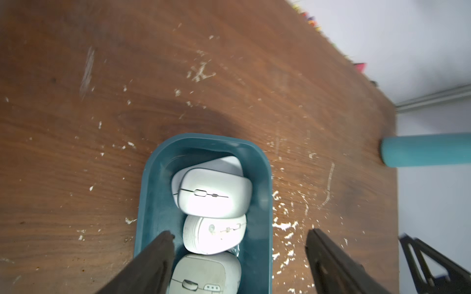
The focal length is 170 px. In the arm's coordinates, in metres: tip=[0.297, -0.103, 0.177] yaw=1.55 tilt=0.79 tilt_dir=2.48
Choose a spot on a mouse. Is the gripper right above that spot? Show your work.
Mouse: pixel (215, 194)
Spot straight below the gripper: (182, 201)
Offset right in the picture: about 0.037 m
Offset up in the picture: about 0.007 m
Picture right, in the arm's axes = (cos(yaw), sin(yaw)) = (cos(1.55), sin(1.55)) = (0.021, 1.000)
Picture up, in the arm's axes = (-sin(yaw), cos(yaw)) = (-1.000, 0.021)
Move = offset right * picture right + offset up * picture up = 0.037 * (0.021, 1.000) + 0.007 * (-1.000, 0.021) = (-0.006, 0.037) m
Goal = tip + move = (0.297, -0.103) + (-0.006, 0.037) = (0.291, -0.066) m
Length of the move = sqrt((-0.006)^2 + 0.037^2) = 0.037 m
Lined up (within 0.02 m)? 0.037 >= 0.02, so no
